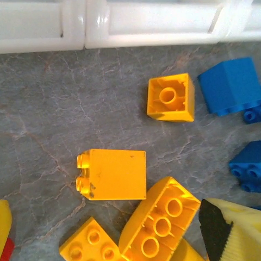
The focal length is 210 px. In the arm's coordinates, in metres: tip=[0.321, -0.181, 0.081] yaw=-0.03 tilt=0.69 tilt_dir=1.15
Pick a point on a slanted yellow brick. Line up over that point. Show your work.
Slanted yellow brick: pixel (160, 218)
Going straight down, the gripper lands at: (83, 198)
Gap right in the picture ~ 0.056 m
Gap up in the picture ~ -0.016 m
Picture right, in the arm's axes = (cos(yaw), sin(yaw)) = (cos(-0.03), sin(-0.03)) = (1.000, -0.030)
Picture up, in the arm's axes = (-sin(yaw), cos(yaw)) = (0.030, 1.000)
Move = gap right * picture right + gap up * picture up = 0.056 * (1.000, -0.030) + (-0.016) * (0.030, 1.000) = (0.056, -0.018) m
Target = tip + move = (0.321, -0.181) + (0.056, -0.018) = (0.377, -0.199) m
Distance to move = sqrt(0.056**2 + (-0.018)**2) = 0.059 m
Lined up before moving (within 0.02 m)? 0.059 >= 0.02, so no
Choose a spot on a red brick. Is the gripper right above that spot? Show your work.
Red brick: pixel (7, 251)
Going straight down, the gripper lands at: (83, 198)
Gap right in the picture ~ -0.044 m
Gap up in the picture ~ -0.031 m
Picture right, in the arm's axes = (cos(yaw), sin(yaw)) = (cos(-0.03), sin(-0.03)) = (1.000, -0.030)
Picture up, in the arm's axes = (-sin(yaw), cos(yaw)) = (0.030, 1.000)
Move = gap right * picture right + gap up * picture up = -0.044 * (1.000, -0.030) + (-0.031) * (0.030, 1.000) = (-0.045, -0.030) m
Target = tip + move = (0.321, -0.181) + (-0.045, -0.030) = (0.276, -0.211) m
Distance to move = sqrt((-0.045)**2 + (-0.030)**2) = 0.054 m
Lined up (within 0.02 m)? 0.054 >= 0.02, so no
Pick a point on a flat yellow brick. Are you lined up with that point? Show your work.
Flat yellow brick: pixel (92, 245)
Going straight down, the gripper lands at: (83, 198)
Gap right in the picture ~ 0.010 m
Gap up in the picture ~ -0.034 m
Picture right, in the arm's axes = (cos(yaw), sin(yaw)) = (cos(-0.03), sin(-0.03)) = (1.000, -0.030)
Picture up, in the arm's axes = (-sin(yaw), cos(yaw)) = (0.030, 1.000)
Move = gap right * picture right + gap up * picture up = 0.010 * (1.000, -0.030) + (-0.034) * (0.030, 1.000) = (0.009, -0.034) m
Target = tip + move = (0.321, -0.181) + (0.009, -0.034) = (0.330, -0.215) m
Distance to move = sqrt(0.009**2 + (-0.034)**2) = 0.035 m
Lined up (within 0.02 m)? 0.035 >= 0.02, so no
